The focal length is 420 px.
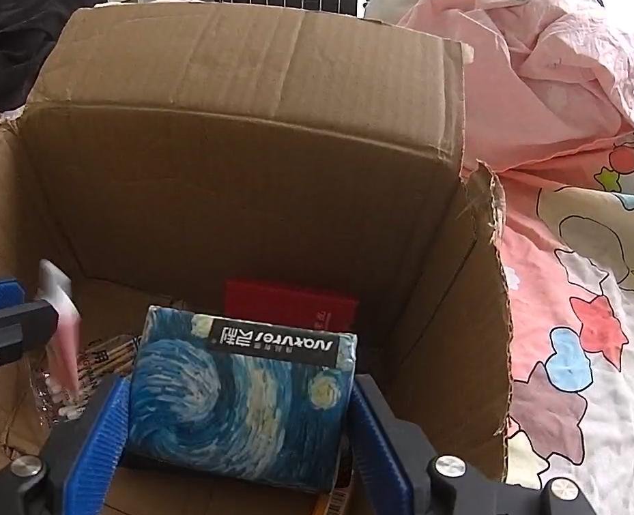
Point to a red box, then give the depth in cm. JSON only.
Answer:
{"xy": [291, 303], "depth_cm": 21.7}

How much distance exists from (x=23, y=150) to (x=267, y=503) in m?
0.252

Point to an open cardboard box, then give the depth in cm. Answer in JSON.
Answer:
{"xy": [250, 140], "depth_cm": 18.5}

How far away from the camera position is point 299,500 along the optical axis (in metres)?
0.210

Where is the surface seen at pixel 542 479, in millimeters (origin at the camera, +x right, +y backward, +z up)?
(168, -236, -150)

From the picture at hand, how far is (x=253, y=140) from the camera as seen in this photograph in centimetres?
18.6

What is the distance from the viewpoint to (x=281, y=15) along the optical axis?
0.198 metres

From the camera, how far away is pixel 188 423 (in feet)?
0.344

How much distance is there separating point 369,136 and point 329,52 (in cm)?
5.1

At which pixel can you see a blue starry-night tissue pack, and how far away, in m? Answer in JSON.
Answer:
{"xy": [239, 395], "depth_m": 0.107}

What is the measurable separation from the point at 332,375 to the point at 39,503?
78 millimetres

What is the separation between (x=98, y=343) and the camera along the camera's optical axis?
0.760ft

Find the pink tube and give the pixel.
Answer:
(63, 351)

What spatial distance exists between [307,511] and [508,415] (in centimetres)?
15.3

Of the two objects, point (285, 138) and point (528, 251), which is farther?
point (528, 251)

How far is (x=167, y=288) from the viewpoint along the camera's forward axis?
28.1 cm

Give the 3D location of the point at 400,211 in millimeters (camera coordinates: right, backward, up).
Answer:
(40, -198, 22)

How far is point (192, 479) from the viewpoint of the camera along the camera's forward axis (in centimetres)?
21.0

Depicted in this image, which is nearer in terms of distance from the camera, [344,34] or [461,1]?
[344,34]

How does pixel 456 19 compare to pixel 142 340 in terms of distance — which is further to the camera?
pixel 456 19

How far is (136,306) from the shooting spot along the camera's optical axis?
281 mm
